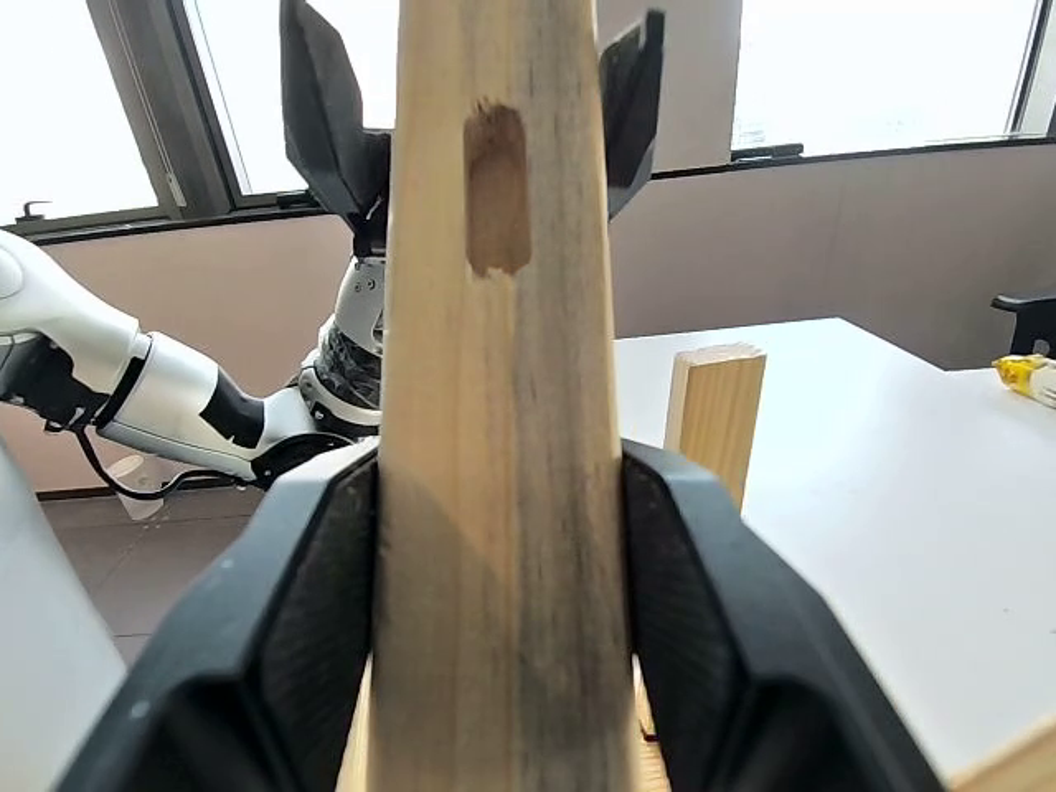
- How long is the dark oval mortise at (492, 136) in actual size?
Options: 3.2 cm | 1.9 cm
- 3.2 cm
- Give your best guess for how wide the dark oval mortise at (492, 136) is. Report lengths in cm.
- 1.1 cm
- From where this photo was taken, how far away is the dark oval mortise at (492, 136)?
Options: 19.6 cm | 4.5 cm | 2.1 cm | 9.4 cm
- 9.4 cm
